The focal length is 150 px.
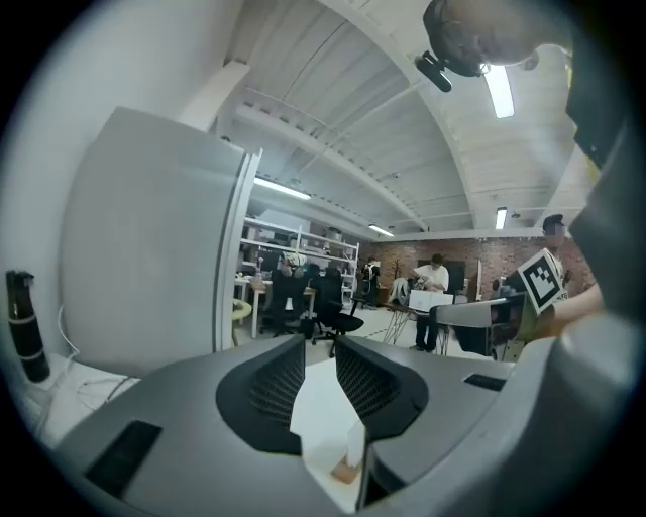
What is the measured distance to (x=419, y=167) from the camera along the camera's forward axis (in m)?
1.981

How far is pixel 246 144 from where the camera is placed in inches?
79.10

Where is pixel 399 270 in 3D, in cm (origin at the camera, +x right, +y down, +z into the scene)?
(237.5, 39.3, 448.2)

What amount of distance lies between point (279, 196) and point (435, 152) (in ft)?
10.762

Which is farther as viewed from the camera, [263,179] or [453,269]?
[453,269]

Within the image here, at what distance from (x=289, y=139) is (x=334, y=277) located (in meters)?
2.040

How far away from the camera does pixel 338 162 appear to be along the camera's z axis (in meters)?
2.108

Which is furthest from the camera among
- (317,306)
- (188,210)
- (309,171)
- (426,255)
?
(426,255)

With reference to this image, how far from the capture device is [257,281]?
228.6cm

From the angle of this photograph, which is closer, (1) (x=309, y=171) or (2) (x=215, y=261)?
(2) (x=215, y=261)

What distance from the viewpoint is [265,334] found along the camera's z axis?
201.3cm

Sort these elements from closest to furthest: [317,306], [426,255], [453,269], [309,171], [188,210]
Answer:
[188,210]
[317,306]
[309,171]
[453,269]
[426,255]

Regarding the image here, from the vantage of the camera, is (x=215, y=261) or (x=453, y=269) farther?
(x=453, y=269)

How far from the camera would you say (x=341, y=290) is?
2318mm

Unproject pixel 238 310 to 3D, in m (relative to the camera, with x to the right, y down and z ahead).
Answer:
(-0.651, 0.409, 1.060)

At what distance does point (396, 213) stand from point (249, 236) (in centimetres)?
371.1

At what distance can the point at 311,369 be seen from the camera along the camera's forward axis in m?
0.488

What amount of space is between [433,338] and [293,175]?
3.853 m

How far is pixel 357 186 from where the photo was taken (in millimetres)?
2958

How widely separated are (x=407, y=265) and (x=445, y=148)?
3.470 meters

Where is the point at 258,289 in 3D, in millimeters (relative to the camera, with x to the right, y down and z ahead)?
(-856, 424, 1931)

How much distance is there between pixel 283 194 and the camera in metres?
3.580

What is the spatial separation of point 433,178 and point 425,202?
944 mm
